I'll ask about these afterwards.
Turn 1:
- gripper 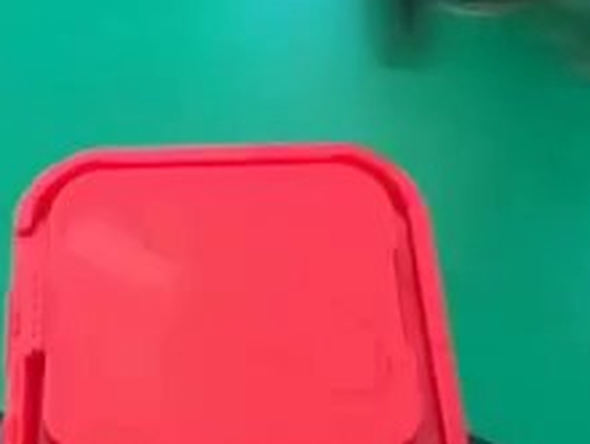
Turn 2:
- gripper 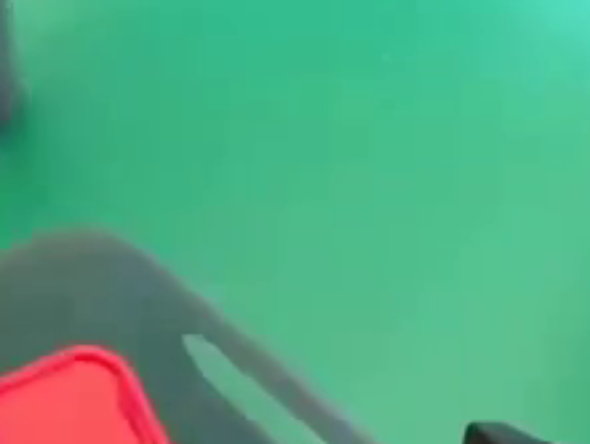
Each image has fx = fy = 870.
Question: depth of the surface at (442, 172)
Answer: 33 cm

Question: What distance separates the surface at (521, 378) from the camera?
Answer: 28 cm

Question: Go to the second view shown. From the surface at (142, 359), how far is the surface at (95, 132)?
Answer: 10 cm

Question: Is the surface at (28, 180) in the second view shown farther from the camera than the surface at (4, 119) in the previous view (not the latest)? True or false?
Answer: False

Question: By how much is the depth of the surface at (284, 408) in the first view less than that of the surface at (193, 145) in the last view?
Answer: 24 cm

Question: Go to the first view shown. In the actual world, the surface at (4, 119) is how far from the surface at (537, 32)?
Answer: 22 cm

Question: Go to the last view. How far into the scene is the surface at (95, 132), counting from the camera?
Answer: 33 cm

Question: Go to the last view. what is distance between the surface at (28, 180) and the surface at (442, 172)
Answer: 15 cm

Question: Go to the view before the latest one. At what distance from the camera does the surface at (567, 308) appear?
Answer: 30 cm

